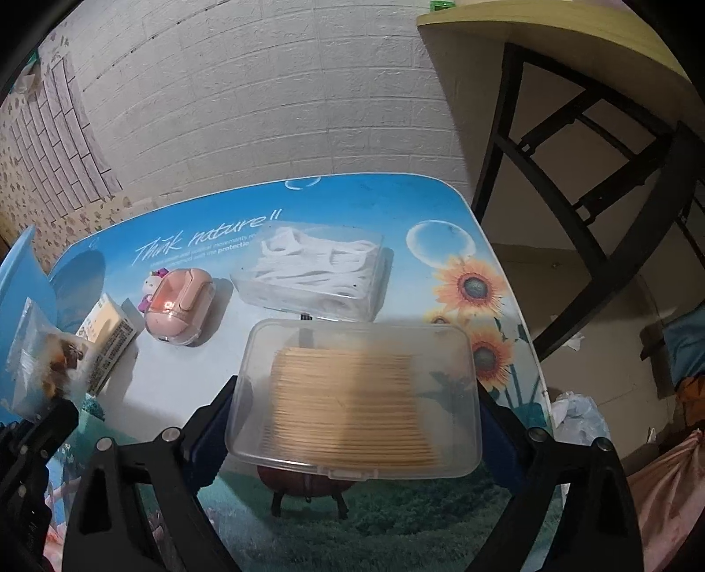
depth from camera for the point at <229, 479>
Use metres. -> Close to 0.095 metres.
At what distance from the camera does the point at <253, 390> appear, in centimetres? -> Somewhere near 9.5 centimetres.
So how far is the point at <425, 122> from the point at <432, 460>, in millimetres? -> Around 648 millimetres, point to point.
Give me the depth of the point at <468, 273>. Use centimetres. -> It's about 16.0 centimetres away.
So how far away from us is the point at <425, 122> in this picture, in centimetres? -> Looks like 50.5 centimetres.
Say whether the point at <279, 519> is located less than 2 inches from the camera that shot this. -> No
